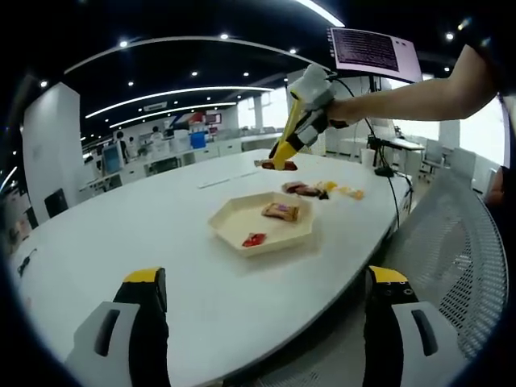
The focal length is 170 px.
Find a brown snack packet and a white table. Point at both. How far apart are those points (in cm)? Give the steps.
Brown snack packet: pixel (279, 211), depth ~ 36.7 cm
White table: pixel (121, 234), depth ~ 33.6 cm
Gap in the image plane ~ 43.3 cm
Depth gap = 36.7 - 33.6 = 3.1 cm
Straight-line distance = sqrt(gap in the image plane**2 + depth gap**2) = sqrt(43.3**2 + 3.1**2) = 43.4 cm
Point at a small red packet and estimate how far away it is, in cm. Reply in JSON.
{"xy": [255, 239], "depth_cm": 29.7}
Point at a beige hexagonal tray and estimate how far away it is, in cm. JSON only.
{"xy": [234, 222], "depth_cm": 36.5}
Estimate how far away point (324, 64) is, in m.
3.174
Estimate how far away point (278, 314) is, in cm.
16.8
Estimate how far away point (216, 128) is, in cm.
501.9
